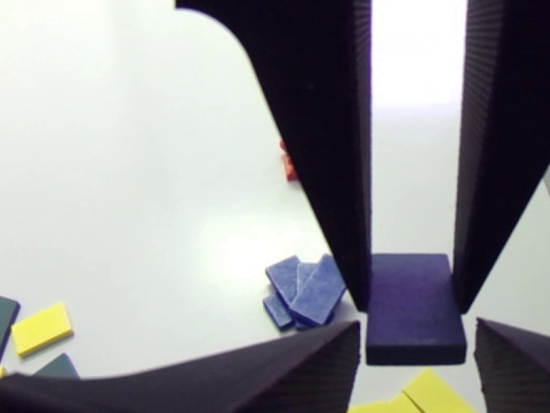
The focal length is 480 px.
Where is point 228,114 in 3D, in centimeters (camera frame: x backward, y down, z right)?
(-39.9, -7.6, -4.1)

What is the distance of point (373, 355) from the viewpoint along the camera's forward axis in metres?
0.092

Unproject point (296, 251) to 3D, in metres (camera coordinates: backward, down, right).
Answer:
(-0.304, 0.029, 0.013)

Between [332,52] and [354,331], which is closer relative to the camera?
[332,52]

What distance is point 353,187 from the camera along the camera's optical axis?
91mm

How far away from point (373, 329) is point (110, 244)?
25.5 centimetres

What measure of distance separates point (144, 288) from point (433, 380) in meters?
0.179

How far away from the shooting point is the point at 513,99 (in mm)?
73

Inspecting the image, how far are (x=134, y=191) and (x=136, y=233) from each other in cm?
4.0

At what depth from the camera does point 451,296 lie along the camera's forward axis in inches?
4.09

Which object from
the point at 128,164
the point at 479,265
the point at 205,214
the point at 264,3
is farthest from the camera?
the point at 128,164

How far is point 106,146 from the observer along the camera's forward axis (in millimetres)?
378

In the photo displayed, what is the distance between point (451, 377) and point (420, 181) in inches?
6.04

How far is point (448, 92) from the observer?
1.371ft

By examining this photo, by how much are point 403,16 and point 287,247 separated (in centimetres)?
35.8

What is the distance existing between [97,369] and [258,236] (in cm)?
13.4

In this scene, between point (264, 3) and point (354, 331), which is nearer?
point (264, 3)

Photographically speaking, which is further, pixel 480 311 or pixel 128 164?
pixel 128 164

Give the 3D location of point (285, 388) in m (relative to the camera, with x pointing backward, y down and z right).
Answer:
(-0.071, 0.028, 0.001)

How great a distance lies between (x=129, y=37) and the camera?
0.497m

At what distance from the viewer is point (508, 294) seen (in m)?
0.273

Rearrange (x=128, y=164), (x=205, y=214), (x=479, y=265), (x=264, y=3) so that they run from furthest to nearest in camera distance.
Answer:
(x=128, y=164)
(x=205, y=214)
(x=479, y=265)
(x=264, y=3)

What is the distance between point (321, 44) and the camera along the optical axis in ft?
0.250
